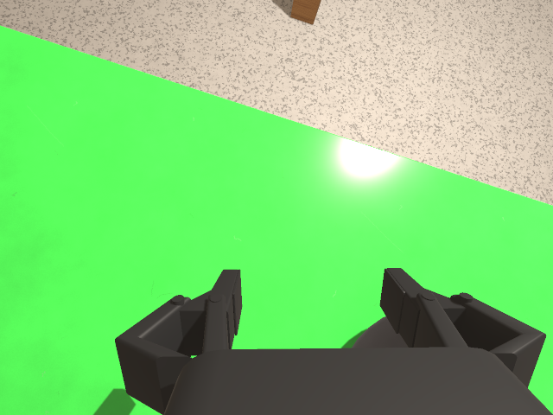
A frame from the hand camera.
Point (x=125, y=158) sits 273 mm from the camera.
The 3D distance between point (x=505, y=114) and point (x=158, y=158) comes to 1648 mm.
Point (x=282, y=186) is at a depth of 283 mm.
Taking depth into account, point (x=196, y=145) and point (x=282, y=186) are 101 mm apart.
Point (x=158, y=158) is at a depth of 276 mm.
Measured point to point, point (x=125, y=158) and point (x=85, y=351) are 181 mm apart.
